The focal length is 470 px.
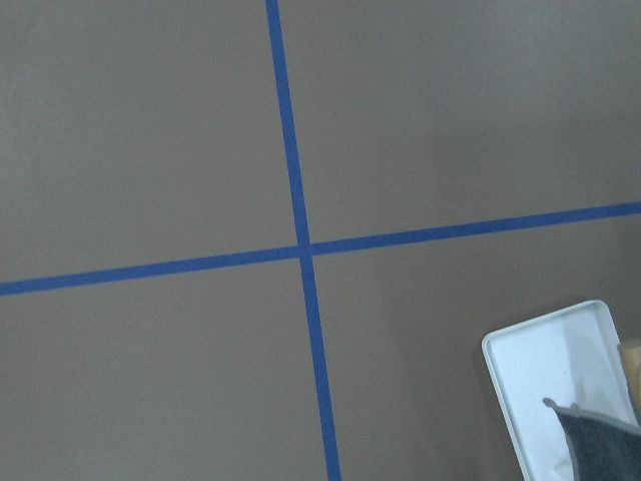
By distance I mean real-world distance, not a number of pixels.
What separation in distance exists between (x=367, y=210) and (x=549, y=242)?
152 mm

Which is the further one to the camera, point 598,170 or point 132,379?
point 598,170

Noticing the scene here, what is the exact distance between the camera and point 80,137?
373mm

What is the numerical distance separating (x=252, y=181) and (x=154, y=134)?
8.8 cm

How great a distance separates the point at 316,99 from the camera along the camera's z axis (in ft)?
1.260

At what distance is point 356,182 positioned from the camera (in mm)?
380

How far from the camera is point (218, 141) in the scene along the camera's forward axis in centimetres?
37.8

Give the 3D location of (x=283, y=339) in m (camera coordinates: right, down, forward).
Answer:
(-0.029, 0.076, 0.367)

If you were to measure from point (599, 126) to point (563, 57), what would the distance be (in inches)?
2.62

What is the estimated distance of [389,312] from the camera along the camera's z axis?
0.372 metres

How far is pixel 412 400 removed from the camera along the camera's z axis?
36.7 centimetres

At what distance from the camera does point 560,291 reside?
379 millimetres

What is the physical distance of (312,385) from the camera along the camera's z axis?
365 millimetres

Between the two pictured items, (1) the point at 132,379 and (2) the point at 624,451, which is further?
(1) the point at 132,379

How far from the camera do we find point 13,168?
1.210ft

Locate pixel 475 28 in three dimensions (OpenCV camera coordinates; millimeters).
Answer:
(131, -182, 395)

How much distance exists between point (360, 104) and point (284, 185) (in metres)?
0.092

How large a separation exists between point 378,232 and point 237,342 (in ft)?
0.463

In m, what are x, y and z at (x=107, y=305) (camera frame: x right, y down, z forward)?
(-0.166, 0.048, 0.363)

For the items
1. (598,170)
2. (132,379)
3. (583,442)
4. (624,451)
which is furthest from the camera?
(598,170)

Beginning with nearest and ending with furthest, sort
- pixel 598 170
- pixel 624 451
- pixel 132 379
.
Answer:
pixel 624 451
pixel 132 379
pixel 598 170

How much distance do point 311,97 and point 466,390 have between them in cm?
26.7

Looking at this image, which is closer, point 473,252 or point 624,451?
point 624,451
